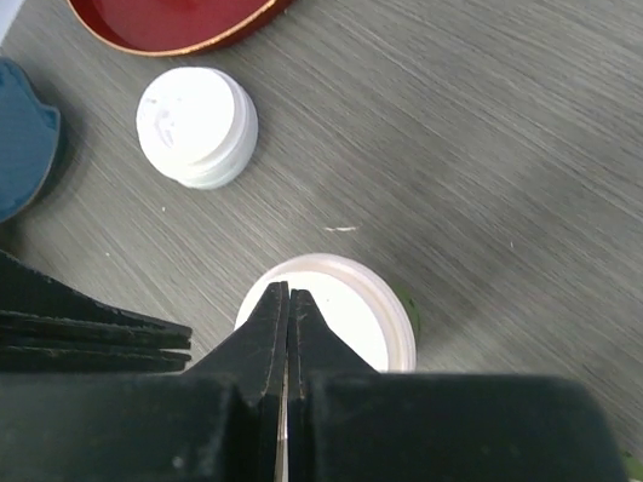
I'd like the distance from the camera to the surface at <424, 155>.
The surface at <424, 155> has a depth from the camera of 32.2 cm.
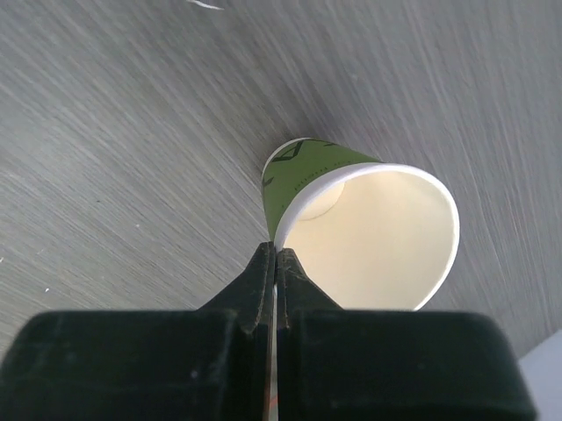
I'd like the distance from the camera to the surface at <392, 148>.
The surface at <392, 148> has a depth from the camera of 28.2 cm.
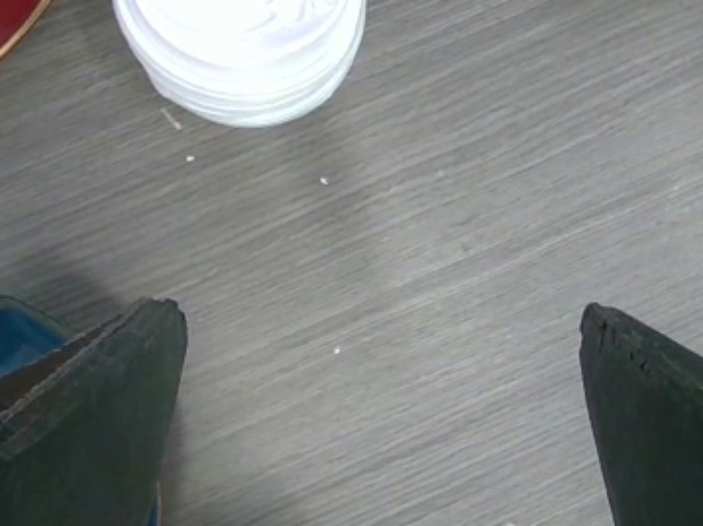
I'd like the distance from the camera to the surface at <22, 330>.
The surface at <22, 330> has a depth from the camera of 29.6 cm.
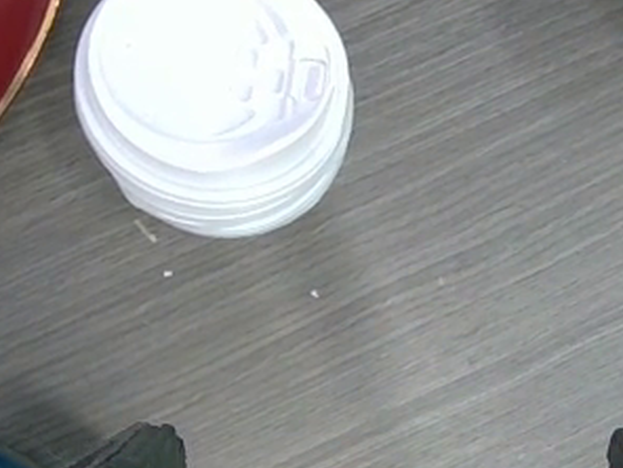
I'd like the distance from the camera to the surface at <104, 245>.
The surface at <104, 245> has a depth from the camera of 32.2 cm.
